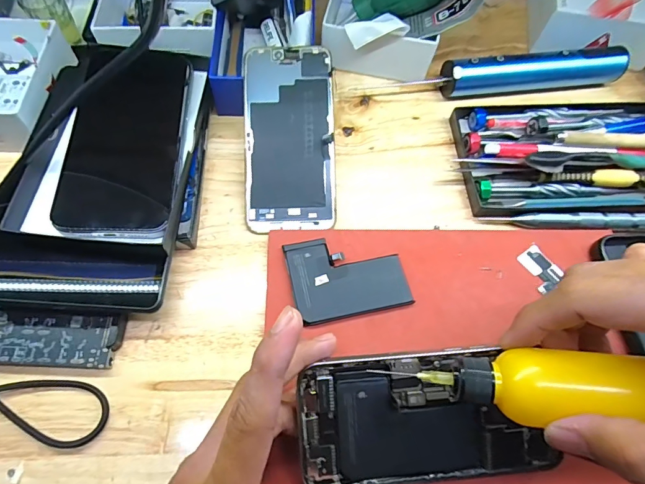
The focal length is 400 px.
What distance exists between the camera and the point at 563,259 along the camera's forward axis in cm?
29.4

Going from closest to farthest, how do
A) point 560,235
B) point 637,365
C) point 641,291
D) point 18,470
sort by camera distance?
point 641,291 → point 637,365 → point 18,470 → point 560,235

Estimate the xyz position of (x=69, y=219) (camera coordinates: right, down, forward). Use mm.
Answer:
(-162, -14, 245)

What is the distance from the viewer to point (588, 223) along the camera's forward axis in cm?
30.1

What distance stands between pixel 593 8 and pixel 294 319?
0.387 m

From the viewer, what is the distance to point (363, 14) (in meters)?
0.361

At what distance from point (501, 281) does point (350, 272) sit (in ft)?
0.341

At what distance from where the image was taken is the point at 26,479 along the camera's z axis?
0.218m

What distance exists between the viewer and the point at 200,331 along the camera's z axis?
0.261 metres

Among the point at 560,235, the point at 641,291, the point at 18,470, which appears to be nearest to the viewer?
the point at 641,291

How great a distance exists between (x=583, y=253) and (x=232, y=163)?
268 millimetres

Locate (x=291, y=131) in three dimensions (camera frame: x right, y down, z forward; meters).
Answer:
(-0.024, -0.084, 0.301)

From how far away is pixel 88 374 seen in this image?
242 mm

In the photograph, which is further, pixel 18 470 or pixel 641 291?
pixel 18 470

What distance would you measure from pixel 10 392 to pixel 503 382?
0.282 meters

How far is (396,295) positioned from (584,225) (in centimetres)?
15.2

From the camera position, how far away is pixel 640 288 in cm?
16.0

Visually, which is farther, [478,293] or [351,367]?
[478,293]

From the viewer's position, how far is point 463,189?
1.056ft

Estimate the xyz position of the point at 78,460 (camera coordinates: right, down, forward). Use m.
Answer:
(-0.142, 0.128, 0.223)

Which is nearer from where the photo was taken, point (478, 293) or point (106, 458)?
point (106, 458)

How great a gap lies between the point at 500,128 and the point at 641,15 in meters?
0.158

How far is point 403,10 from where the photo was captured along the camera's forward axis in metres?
0.350
